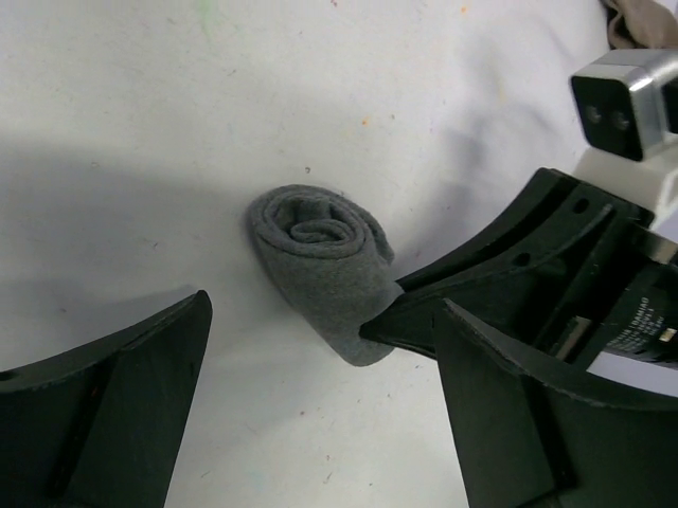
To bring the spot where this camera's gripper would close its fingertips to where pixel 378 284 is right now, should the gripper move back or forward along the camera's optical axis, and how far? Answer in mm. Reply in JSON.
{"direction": "forward", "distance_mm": 41}

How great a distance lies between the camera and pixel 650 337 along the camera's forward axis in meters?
0.20

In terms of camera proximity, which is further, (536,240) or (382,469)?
(382,469)

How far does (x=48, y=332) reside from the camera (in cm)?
13.3

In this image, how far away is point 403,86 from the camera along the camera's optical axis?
22.4 cm

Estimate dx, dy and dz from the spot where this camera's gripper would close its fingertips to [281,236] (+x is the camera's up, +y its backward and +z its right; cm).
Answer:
(2.6, -2.3, -1.7)

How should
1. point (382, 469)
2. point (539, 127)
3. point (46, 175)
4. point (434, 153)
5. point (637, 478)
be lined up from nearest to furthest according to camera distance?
point (637, 478) → point (46, 175) → point (434, 153) → point (382, 469) → point (539, 127)

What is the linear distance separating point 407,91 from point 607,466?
209mm

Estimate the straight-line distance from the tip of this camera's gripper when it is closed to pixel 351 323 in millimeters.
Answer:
50

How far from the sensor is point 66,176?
0.420 feet

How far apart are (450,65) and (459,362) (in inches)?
7.81

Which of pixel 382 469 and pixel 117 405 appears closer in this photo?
pixel 117 405

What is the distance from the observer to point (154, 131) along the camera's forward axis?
0.469 feet

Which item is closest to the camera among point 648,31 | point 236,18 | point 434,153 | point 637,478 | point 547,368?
point 637,478

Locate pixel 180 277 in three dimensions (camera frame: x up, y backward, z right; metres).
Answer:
(-0.008, -0.160, -0.061)

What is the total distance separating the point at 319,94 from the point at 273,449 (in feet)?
0.57

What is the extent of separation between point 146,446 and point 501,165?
298mm

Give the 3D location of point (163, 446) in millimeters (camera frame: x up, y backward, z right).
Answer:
(-51, -111, -47)

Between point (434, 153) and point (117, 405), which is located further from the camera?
point (434, 153)

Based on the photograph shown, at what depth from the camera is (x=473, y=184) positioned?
29.2cm

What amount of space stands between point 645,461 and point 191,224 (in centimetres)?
14.8

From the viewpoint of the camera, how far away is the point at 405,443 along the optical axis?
0.977 feet

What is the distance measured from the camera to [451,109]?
10.16 inches

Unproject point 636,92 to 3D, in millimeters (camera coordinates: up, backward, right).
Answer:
(65, -163, 119)

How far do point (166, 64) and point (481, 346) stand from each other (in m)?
0.14

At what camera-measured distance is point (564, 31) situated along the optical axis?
1.132ft

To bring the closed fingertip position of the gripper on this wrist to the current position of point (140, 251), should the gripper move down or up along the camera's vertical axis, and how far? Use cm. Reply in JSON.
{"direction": "up", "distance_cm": 2.0}
